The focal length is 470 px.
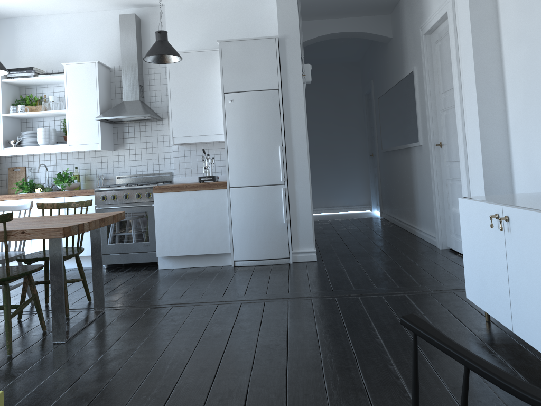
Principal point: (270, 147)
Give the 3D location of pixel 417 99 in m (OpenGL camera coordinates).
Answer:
(1.76, 0.58, -5.58)

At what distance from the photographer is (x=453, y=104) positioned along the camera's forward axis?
457cm

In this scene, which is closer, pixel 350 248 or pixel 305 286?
pixel 305 286

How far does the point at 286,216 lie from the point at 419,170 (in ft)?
6.46

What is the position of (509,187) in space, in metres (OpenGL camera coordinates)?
(1.72, -0.29, -3.35)

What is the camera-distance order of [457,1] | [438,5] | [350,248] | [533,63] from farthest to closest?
[350,248]
[438,5]
[457,1]
[533,63]

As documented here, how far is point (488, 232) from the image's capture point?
2.46 metres

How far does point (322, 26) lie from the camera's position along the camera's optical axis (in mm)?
6762

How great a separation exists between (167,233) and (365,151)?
5732 mm

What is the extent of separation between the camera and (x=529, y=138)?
307cm

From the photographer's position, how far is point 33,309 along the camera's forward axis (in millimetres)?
3634

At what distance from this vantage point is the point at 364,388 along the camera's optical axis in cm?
203

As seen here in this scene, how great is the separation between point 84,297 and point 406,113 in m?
4.37

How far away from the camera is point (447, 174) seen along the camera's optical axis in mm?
4874

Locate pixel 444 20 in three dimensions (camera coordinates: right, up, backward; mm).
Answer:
(1730, 1267, -4637)

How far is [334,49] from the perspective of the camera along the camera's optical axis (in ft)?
28.1

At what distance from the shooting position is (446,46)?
4657mm

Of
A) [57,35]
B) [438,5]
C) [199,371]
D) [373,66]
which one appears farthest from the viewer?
[373,66]

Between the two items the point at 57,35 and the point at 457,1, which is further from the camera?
the point at 57,35

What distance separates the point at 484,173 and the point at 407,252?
1876mm

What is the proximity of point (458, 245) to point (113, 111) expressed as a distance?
402 centimetres

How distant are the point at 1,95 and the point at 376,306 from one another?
190 inches
